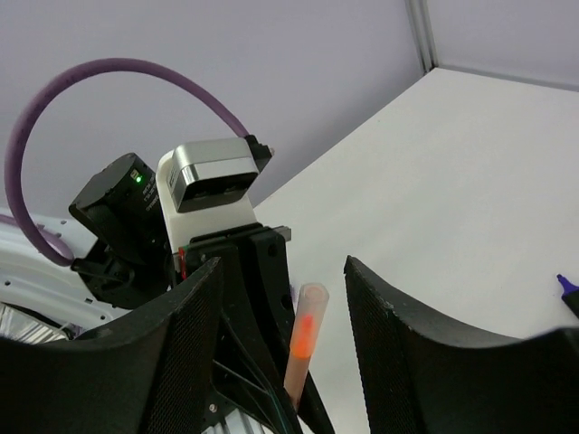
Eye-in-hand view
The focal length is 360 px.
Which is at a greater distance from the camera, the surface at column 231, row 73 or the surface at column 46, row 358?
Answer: The surface at column 231, row 73, by depth.
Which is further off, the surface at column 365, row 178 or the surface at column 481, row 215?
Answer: It would be the surface at column 365, row 178.
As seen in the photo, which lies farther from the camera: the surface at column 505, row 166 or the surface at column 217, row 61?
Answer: The surface at column 217, row 61 is the more distant one.
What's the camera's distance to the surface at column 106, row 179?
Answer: Estimated at 10.1 in.
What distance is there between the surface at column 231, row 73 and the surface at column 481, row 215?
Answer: Looks like 19.6 in.
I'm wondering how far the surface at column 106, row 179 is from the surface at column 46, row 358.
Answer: Somewhere around 9.4 in.
